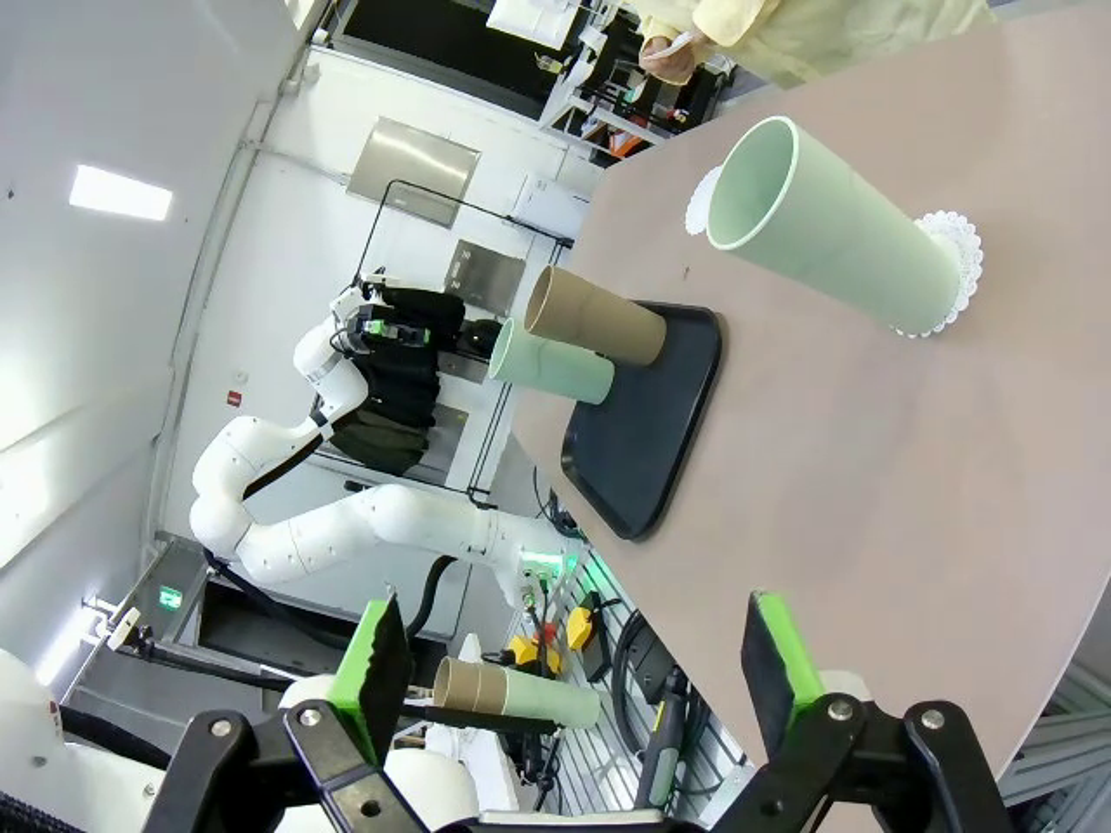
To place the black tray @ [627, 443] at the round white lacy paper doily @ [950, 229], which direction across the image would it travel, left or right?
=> right
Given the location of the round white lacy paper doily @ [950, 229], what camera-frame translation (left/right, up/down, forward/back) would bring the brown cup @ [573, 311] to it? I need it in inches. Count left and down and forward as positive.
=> (-9.9, -0.1, -13.2)
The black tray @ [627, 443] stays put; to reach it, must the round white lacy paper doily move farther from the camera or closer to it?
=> farther
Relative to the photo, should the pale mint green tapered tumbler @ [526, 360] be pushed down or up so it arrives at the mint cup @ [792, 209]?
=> up
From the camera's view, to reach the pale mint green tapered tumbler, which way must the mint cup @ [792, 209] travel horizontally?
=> left
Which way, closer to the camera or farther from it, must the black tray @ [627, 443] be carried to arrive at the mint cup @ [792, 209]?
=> closer
